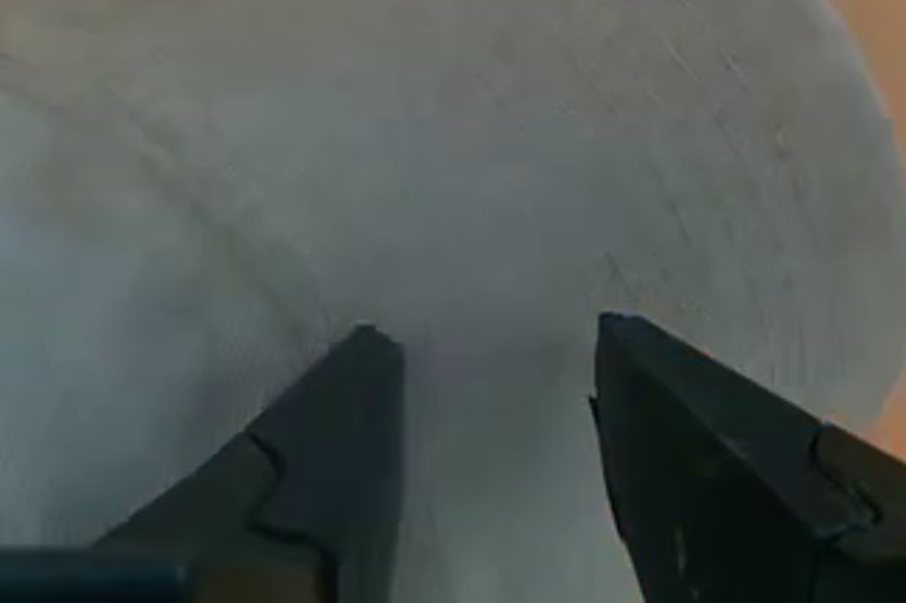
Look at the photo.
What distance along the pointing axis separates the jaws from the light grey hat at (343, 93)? 0.9 cm
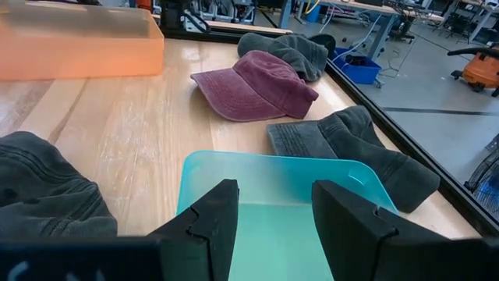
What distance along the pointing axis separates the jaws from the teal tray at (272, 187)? 13.7 cm
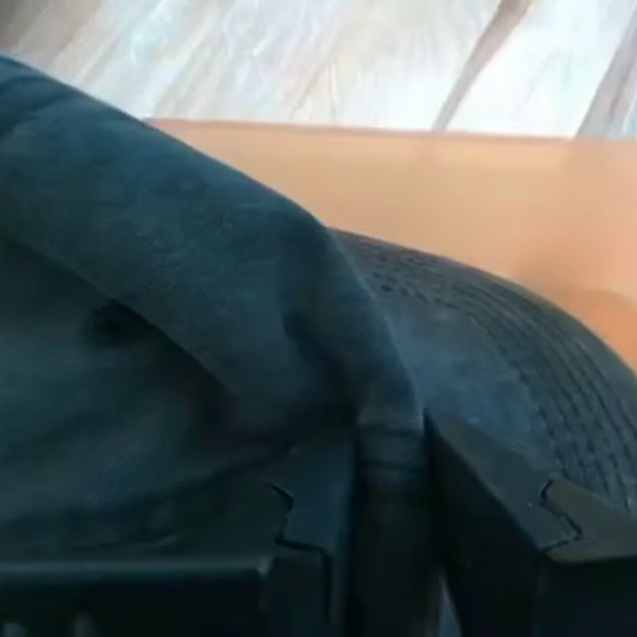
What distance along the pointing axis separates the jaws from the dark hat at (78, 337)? 1.1 cm
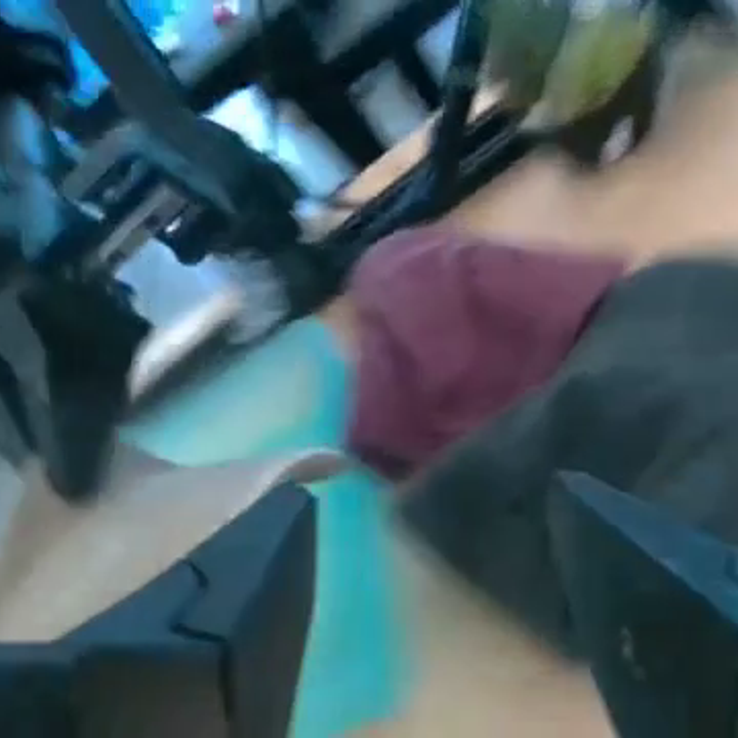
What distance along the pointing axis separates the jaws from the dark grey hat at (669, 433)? 13.5 cm
